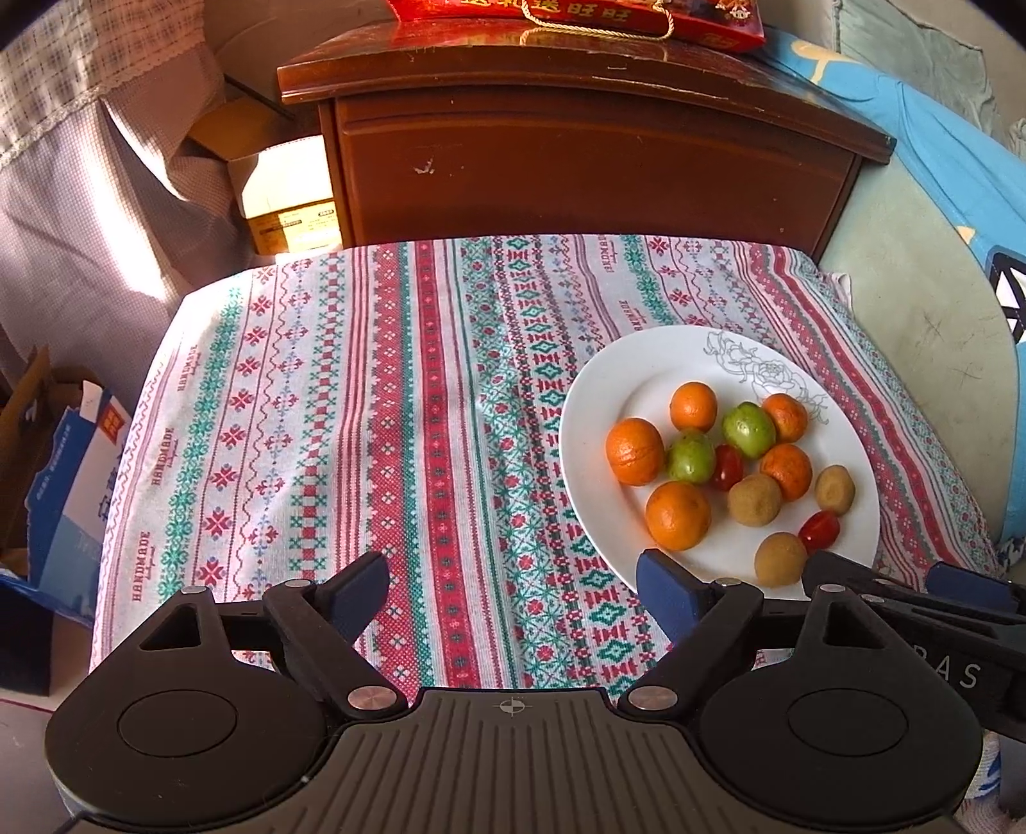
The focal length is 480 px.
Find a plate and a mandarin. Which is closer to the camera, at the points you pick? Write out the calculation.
Plate: pixel (632, 378), depth: about 28.0 cm
Mandarin: pixel (635, 453), depth: about 22.7 cm
Depths: 22.7 < 28.0
Answer: mandarin
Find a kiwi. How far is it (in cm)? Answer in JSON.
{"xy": [753, 499], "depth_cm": 21.8}
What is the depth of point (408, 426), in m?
0.262
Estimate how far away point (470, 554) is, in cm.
22.5
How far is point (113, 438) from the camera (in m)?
0.392
